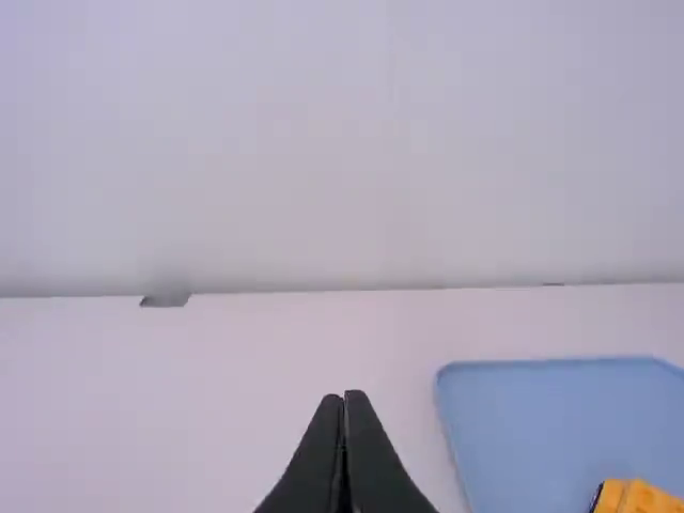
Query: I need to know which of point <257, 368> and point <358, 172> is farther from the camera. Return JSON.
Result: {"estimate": "point <358, 172>"}
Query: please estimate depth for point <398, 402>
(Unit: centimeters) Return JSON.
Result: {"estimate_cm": 43.0}
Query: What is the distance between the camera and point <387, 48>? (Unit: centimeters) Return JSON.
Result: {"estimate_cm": 49.6}
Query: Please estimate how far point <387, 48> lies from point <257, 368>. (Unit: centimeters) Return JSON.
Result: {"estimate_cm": 40.4}
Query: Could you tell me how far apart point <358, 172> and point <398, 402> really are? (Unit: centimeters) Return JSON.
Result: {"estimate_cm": 29.8}
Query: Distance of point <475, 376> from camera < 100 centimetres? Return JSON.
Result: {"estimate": true}
